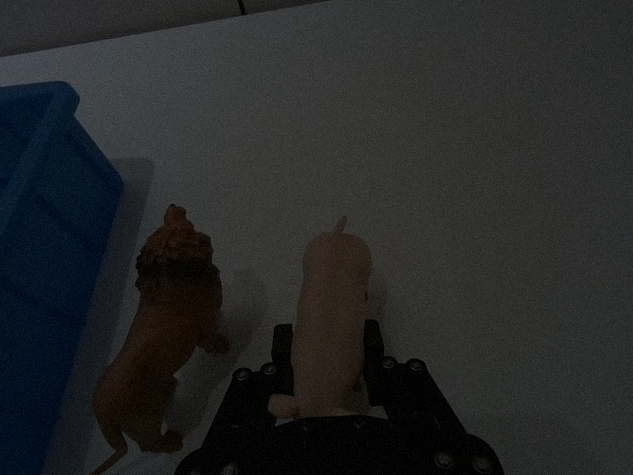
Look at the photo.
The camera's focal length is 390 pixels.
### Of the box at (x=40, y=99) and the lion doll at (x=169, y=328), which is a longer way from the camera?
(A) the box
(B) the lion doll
A

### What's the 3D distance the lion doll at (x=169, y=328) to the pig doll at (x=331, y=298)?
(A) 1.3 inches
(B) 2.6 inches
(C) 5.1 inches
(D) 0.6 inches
B

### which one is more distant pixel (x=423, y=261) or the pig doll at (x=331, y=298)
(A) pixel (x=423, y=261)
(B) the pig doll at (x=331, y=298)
A

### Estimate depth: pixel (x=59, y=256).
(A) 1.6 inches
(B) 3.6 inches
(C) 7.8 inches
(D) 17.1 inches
C

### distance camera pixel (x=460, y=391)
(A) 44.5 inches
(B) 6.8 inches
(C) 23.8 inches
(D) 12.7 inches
B

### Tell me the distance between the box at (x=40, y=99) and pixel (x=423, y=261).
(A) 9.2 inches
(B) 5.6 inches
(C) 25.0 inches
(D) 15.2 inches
A

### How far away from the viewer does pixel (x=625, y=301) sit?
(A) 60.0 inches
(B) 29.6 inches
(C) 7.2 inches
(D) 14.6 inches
C

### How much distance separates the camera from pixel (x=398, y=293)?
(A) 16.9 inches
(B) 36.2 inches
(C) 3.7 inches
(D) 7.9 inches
D

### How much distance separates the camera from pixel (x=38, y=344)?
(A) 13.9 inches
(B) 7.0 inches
B

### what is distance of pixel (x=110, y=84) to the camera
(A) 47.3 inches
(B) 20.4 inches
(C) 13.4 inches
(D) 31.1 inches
C

